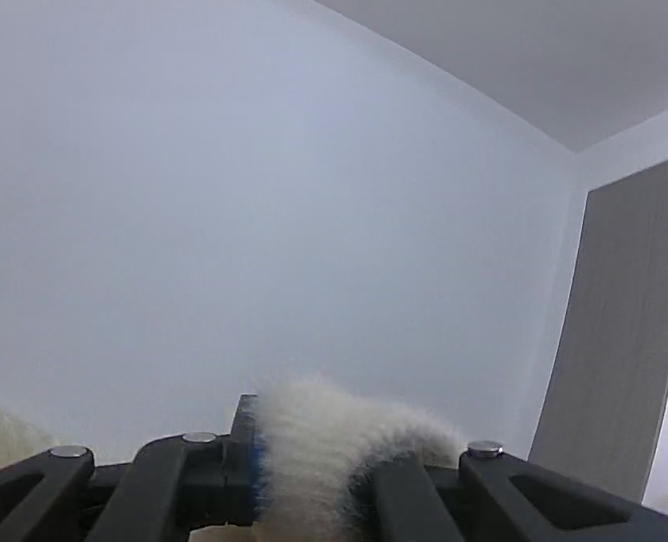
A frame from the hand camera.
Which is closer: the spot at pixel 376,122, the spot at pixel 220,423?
the spot at pixel 220,423
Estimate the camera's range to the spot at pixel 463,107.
about 6.2 feet
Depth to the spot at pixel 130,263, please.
about 4.8 feet
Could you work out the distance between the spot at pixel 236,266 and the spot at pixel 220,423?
about 1.4 feet
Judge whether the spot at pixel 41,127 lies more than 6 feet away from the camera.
no
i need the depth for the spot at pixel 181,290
about 4.9 feet
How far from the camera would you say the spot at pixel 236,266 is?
about 5.1 feet
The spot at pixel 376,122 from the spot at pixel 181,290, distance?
about 2.5 feet
